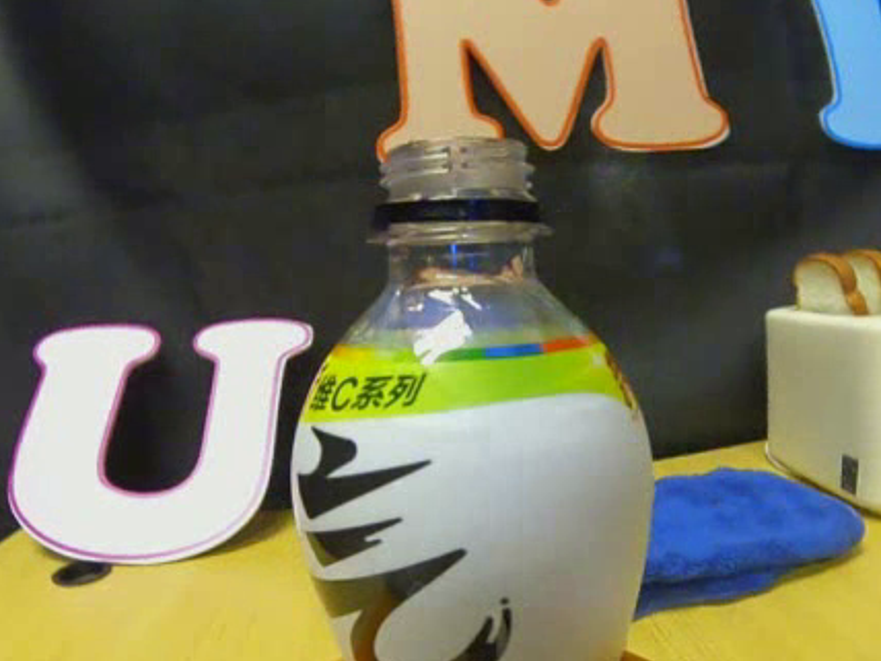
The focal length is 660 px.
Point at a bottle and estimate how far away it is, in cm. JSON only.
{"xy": [466, 456], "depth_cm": 8.4}
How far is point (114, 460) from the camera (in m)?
0.56
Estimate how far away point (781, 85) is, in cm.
61.0
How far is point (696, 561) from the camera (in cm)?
32.7
